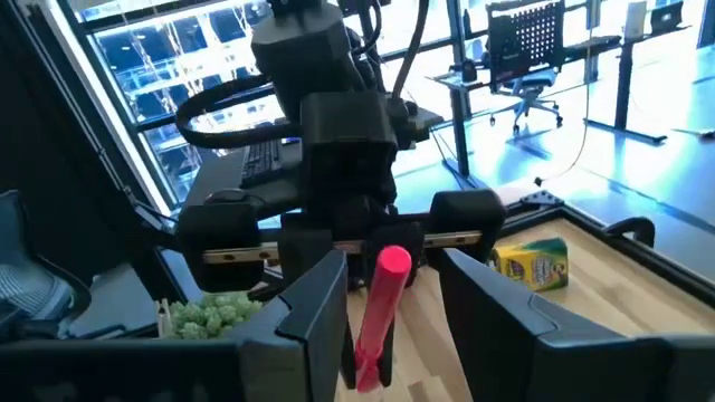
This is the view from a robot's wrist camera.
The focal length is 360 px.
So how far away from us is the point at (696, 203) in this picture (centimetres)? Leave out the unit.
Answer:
210.0
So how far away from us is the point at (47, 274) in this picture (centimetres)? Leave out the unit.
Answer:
182.1
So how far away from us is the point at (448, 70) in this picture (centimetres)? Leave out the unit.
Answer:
280.0
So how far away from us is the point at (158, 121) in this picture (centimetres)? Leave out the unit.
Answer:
353.1
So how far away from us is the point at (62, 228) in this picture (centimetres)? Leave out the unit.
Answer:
246.0
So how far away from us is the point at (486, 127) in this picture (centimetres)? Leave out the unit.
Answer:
388.1
